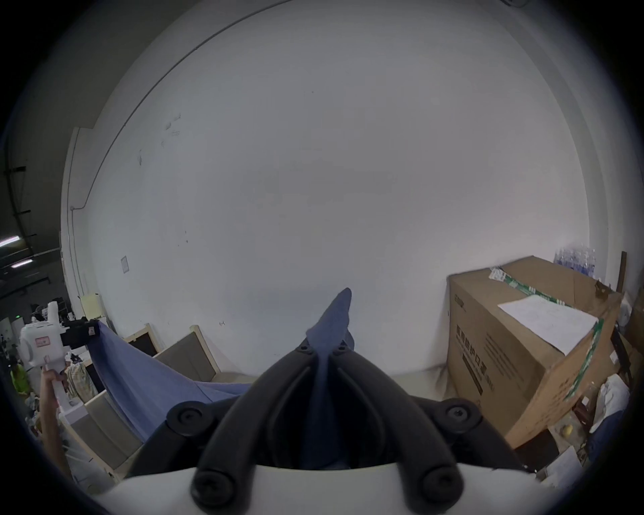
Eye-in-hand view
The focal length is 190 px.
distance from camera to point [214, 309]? I'd estimate 1.040 metres.
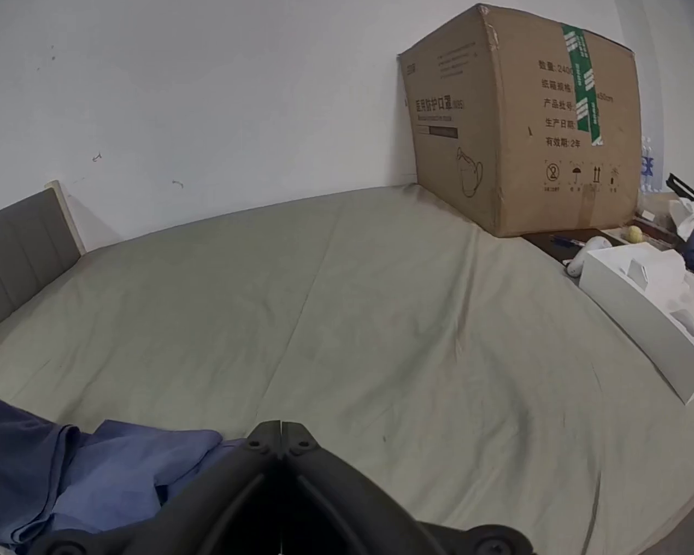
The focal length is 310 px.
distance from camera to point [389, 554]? I'd estimate 0.044 metres.
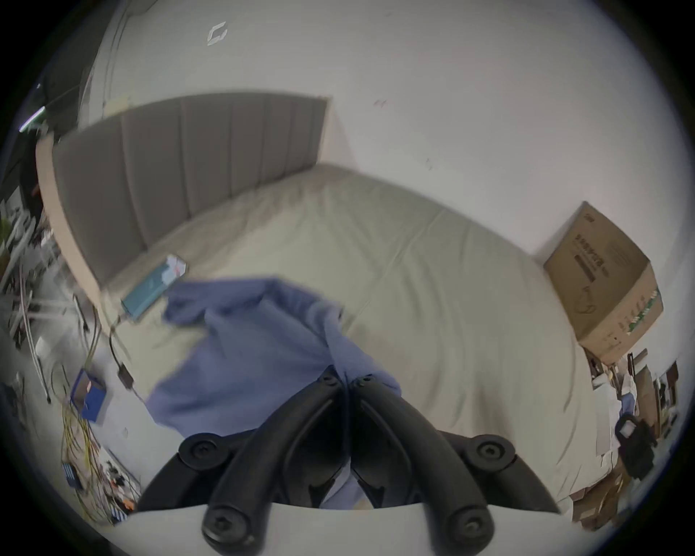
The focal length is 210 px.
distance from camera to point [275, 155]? I'd estimate 0.674 metres.
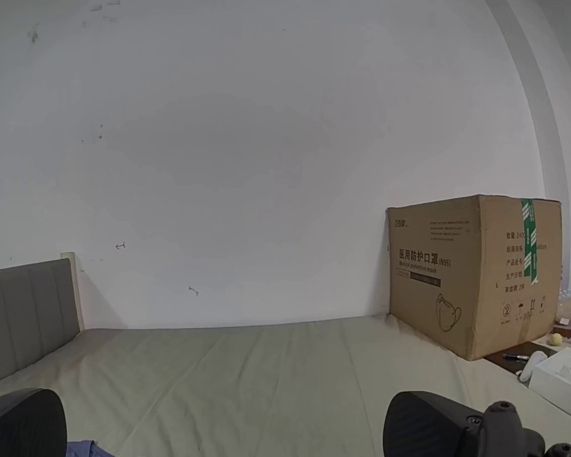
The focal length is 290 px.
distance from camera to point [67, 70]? I'd estimate 1.120 metres.
